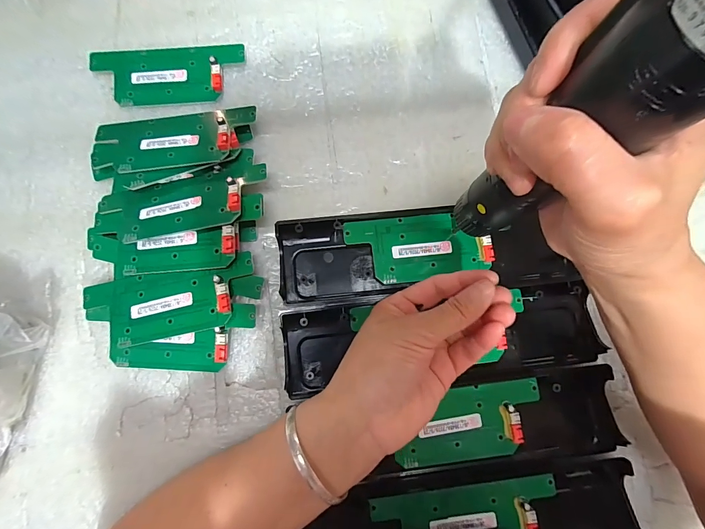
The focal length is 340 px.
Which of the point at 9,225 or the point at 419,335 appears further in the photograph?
the point at 9,225

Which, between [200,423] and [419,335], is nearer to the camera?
[419,335]

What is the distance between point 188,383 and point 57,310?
0.125 m

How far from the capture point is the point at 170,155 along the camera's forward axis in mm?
274

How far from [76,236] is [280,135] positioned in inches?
7.64

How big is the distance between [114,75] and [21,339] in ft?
0.776

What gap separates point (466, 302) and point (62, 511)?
1.100 feet

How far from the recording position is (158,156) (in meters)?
0.275

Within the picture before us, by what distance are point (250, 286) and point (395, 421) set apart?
0.153 meters

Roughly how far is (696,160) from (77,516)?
420 mm

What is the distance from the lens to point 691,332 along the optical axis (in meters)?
0.165

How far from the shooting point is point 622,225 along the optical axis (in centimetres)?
11.6

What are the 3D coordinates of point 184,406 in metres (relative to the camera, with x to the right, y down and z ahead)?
(-0.133, 0.113, 0.269)

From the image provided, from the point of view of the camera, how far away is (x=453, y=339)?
8.98 inches

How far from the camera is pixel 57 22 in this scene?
315 mm

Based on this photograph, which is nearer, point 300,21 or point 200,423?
point 200,423

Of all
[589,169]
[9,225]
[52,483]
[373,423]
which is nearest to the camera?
[589,169]

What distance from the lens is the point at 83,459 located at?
0.850ft

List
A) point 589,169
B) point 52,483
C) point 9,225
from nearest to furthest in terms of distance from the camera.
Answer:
point 589,169
point 52,483
point 9,225

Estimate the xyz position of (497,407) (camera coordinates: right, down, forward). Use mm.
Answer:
(112, 111, 267)

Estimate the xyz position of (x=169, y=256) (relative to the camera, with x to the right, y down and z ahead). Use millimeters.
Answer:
(-142, -6, 263)

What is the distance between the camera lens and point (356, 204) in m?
0.298

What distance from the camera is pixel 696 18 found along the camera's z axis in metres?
0.078
